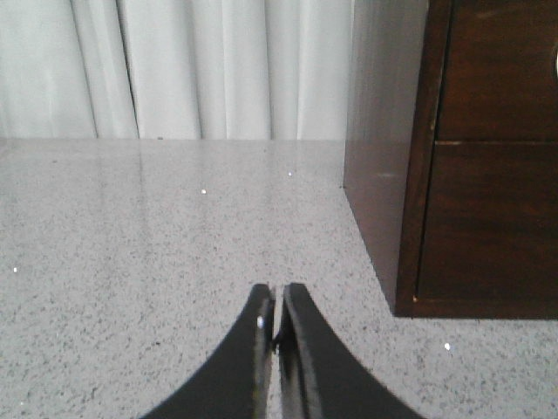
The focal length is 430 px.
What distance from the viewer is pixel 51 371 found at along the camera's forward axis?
23.5cm

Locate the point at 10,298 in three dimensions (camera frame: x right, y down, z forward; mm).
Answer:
(-186, 73, 300)

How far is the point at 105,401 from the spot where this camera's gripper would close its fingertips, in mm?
150

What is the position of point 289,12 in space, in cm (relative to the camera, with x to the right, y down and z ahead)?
(1.5, -28.3, 68.3)

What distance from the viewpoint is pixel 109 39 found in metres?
0.685

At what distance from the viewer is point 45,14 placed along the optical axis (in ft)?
2.212

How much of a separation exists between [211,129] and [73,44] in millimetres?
251

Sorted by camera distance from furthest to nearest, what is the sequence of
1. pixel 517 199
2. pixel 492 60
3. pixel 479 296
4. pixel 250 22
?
1. pixel 250 22
2. pixel 479 296
3. pixel 517 199
4. pixel 492 60

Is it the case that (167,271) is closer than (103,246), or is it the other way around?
(167,271)

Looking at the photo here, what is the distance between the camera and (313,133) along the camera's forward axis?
74.8 centimetres

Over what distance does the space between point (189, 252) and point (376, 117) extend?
0.188 metres

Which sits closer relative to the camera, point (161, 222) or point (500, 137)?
point (500, 137)

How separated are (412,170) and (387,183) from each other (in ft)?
0.161

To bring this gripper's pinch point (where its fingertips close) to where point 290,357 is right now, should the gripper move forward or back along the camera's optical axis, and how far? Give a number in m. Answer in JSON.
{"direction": "back", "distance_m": 0.028}

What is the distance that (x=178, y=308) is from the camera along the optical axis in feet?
0.946

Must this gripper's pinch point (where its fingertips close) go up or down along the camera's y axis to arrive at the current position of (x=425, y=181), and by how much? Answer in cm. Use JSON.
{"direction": "up", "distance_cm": 3.9}

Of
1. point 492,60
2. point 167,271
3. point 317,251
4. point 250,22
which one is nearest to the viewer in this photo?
point 492,60

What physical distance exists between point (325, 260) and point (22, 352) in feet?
0.703

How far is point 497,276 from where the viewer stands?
26.6 centimetres

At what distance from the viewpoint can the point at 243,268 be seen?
13.29 inches

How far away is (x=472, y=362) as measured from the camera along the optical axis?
0.243 m

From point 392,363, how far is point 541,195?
5.03 inches

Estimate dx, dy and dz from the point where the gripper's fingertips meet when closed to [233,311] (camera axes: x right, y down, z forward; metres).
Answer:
(-0.030, 0.046, 0.169)

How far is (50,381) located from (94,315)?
56 mm

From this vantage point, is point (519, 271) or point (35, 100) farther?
point (35, 100)

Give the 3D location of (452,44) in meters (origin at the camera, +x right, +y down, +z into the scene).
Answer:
(0.089, -0.076, 0.224)

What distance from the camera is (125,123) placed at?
736 millimetres
